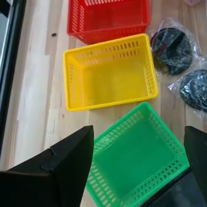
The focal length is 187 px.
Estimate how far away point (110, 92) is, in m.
0.358
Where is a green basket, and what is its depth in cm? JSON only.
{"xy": [136, 152], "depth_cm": 32.8}
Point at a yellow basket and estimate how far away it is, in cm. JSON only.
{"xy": [110, 71], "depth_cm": 36.7}
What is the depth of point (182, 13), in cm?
37.0
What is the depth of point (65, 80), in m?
0.317
